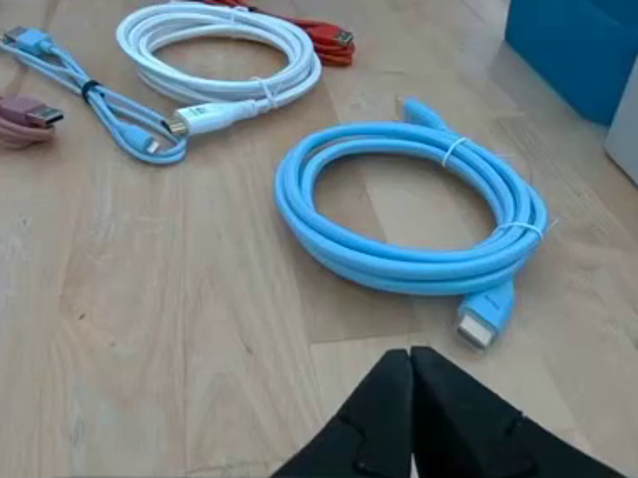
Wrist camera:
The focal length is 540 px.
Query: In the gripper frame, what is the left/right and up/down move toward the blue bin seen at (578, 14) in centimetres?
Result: 15.0 centimeters to the right, then 9.6 centimeters up
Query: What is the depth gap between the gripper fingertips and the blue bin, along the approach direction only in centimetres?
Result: about 33.2 centimeters
